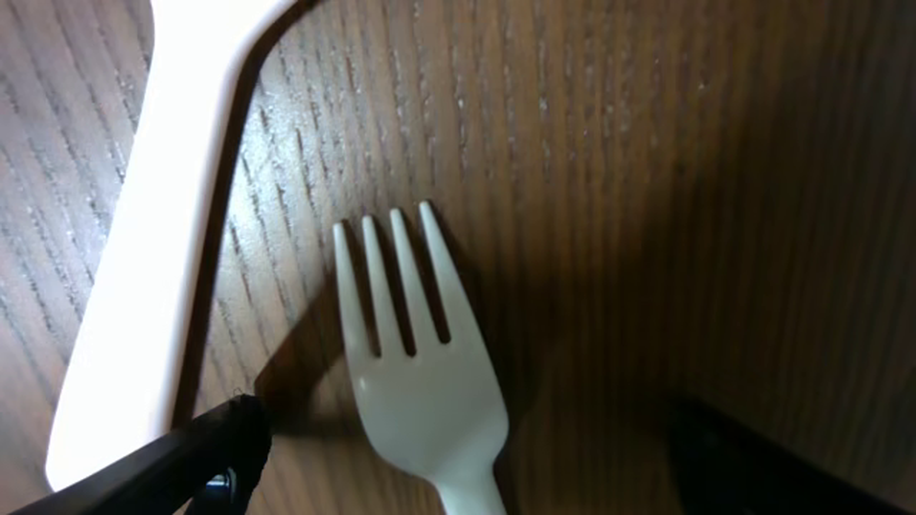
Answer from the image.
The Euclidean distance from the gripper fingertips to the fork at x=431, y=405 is 1.0 cm.
